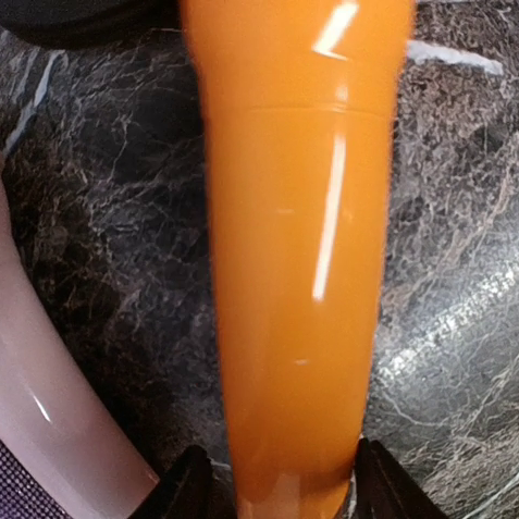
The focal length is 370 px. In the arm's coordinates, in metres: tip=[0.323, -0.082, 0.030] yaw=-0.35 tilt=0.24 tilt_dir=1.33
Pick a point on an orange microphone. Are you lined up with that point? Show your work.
Orange microphone: at (298, 75)
Spot straight below the gripper: (285, 460)
Gap right in the picture ≈ 0.005 m
Gap up in the picture ≈ 0.089 m
Picture right, in the arm's axes = (cos(yaw), sin(yaw)) = (cos(-0.35), sin(-0.35)) = (0.939, -0.343)
Picture up, in the arm's axes = (-sin(yaw), cos(yaw)) = (0.343, 0.939)
Move = gap right * picture right + gap up * picture up = 0.005 * (0.939, -0.343) + 0.089 * (0.343, 0.939) = (0.035, 0.082) m
Goal = tip + move = (0.323, -0.082) + (0.035, 0.082) = (0.358, 0.000) m
Distance to move = sqrt(0.035^2 + 0.082^2) = 0.089 m
Lined up (within 0.02 m)? 0.089 >= 0.02, so no
